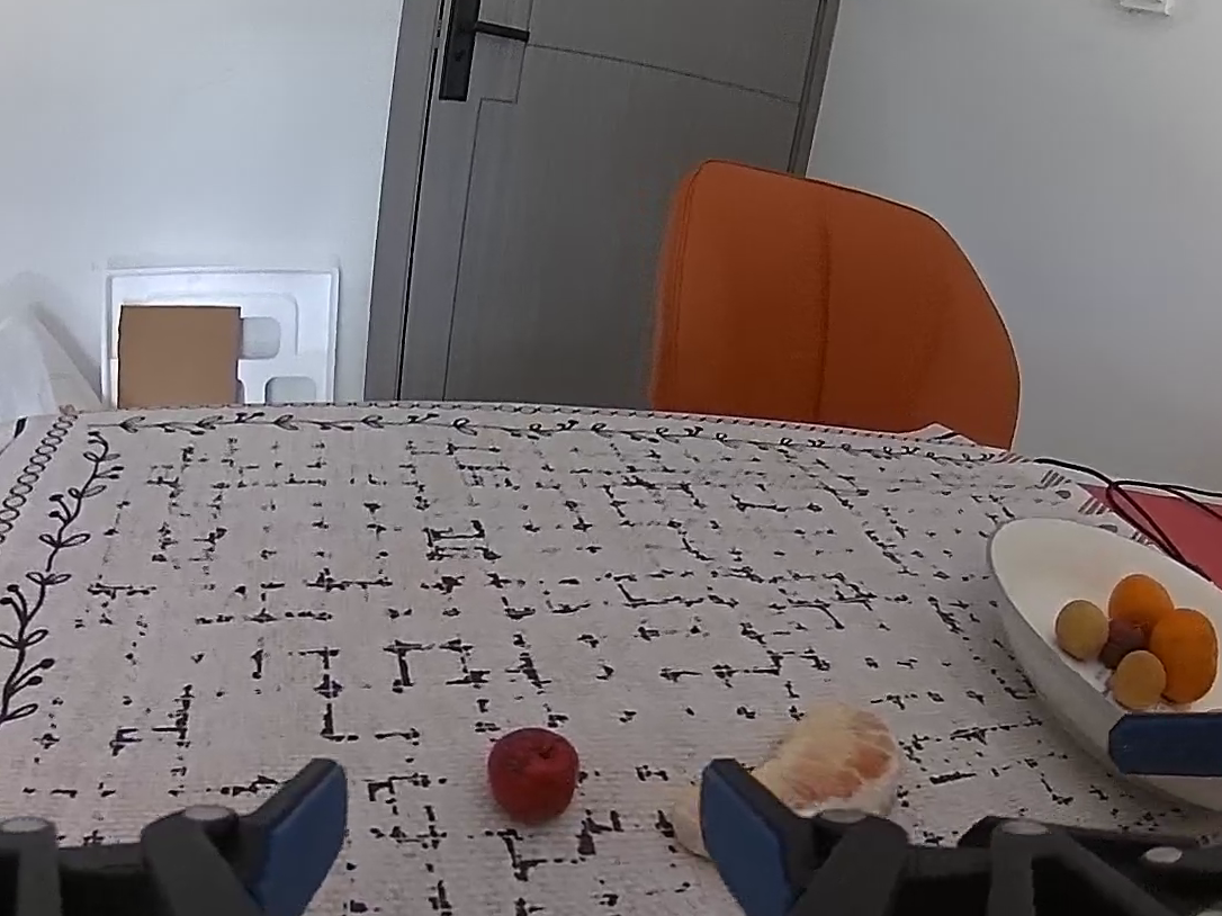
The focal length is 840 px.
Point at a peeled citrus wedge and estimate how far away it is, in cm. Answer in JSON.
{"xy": [836, 763], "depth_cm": 23.3}
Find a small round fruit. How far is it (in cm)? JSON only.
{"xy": [532, 774], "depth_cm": 20.8}
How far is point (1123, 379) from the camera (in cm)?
92.1
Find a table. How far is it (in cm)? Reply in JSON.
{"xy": [268, 547], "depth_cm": 31.4}
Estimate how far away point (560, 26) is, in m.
1.35
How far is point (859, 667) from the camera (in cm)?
29.7
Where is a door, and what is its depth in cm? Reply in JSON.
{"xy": [628, 108], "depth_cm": 146.6}
